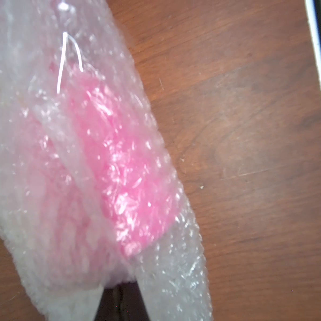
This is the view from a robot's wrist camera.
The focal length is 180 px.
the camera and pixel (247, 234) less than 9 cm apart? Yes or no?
No
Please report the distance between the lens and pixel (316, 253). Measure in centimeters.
15.7 cm
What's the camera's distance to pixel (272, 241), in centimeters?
15.6 cm
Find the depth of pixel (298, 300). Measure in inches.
6.3 in
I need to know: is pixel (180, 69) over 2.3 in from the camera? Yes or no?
Yes
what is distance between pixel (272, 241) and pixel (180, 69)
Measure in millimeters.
141 mm
